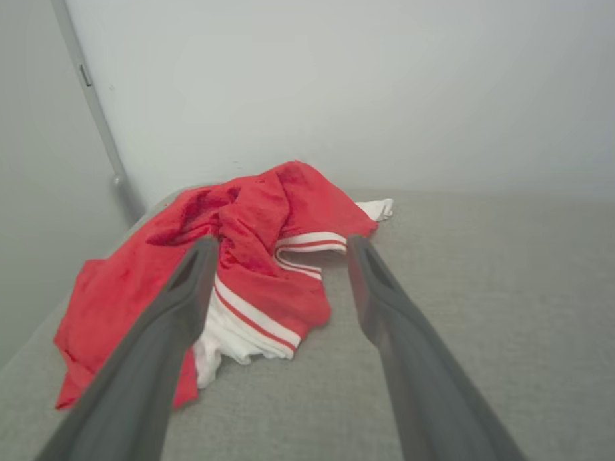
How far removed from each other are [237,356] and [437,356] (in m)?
0.18

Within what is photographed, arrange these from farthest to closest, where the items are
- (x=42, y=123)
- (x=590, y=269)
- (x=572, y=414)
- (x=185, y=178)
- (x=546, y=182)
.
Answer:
(x=185, y=178), (x=546, y=182), (x=42, y=123), (x=590, y=269), (x=572, y=414)

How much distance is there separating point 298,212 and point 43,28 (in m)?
0.56

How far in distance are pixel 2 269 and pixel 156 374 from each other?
0.61m

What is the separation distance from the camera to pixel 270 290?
22.5 centimetres

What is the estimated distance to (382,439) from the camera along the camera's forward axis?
0.610 feet

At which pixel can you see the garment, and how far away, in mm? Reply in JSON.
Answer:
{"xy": [262, 273], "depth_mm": 234}

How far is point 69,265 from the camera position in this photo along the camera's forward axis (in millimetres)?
601

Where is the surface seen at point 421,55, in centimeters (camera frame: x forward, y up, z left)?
(49.3, 26.7, -17.3)

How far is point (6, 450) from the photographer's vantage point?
18.9 centimetres

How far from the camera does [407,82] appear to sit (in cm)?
52.0

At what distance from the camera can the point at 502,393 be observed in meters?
0.20

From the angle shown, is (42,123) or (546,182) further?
(546,182)

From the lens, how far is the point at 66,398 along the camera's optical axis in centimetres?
20.7

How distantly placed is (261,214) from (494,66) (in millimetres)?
453

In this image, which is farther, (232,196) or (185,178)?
(185,178)

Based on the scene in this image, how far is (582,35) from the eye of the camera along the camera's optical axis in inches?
17.52

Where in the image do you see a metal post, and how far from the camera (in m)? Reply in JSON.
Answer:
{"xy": [98, 126], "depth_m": 0.627}

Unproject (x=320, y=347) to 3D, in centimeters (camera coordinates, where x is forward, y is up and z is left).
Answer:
(23.2, -8.2, -0.9)
